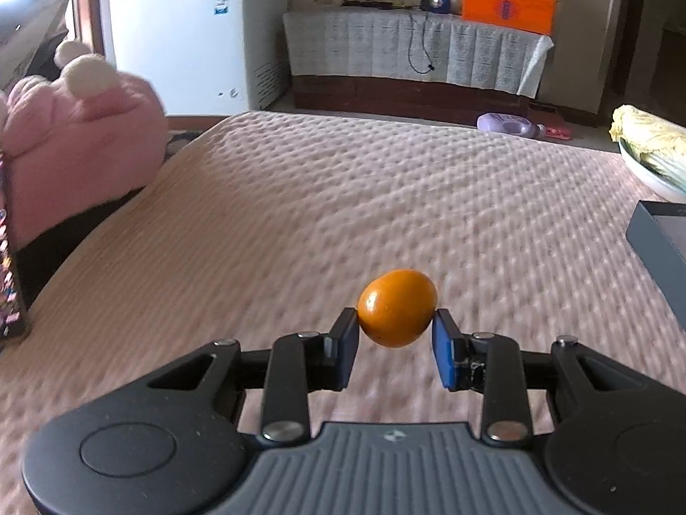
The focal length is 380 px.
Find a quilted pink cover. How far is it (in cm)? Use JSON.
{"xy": [268, 223], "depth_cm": 31.1}
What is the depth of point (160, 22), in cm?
132.9
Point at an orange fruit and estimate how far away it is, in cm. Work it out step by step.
Position in the image: (395, 308)
Edge pixels: (371, 338), (423, 273)
Apparent size = sqrt((423 - 371)^2 + (338 - 273)^2) = 83 px
Actual size ≈ 3.4 cm
Depth = focal length * actual size / apparent size = 380 * 3.4 / 83 = 15.6 cm
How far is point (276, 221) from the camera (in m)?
0.315
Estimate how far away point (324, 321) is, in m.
0.236
